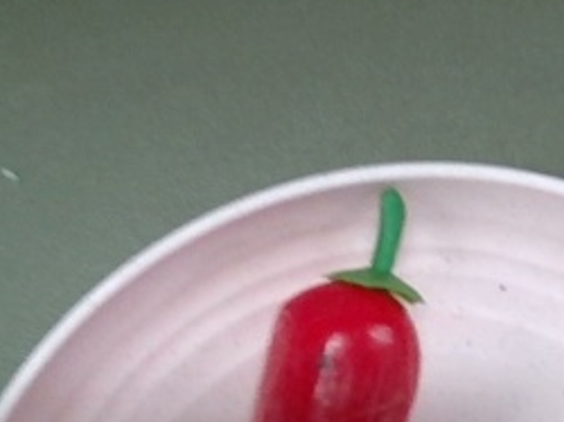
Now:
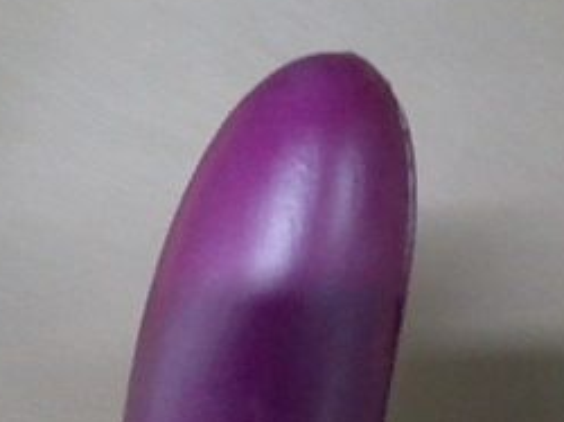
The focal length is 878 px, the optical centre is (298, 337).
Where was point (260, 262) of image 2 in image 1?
out of view
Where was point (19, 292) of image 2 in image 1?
out of view
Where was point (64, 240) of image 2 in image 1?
out of view
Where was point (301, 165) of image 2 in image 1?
out of view
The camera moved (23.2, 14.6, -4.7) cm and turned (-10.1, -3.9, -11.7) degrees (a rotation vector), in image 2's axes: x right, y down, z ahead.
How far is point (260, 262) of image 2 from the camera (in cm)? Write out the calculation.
Same point in image 1: out of view, so can't triangulate
Estimated depth ≈ 11.2 cm
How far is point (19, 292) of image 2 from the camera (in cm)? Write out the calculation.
Same point in image 1: out of view, so can't triangulate
Estimated depth ≈ 24.7 cm
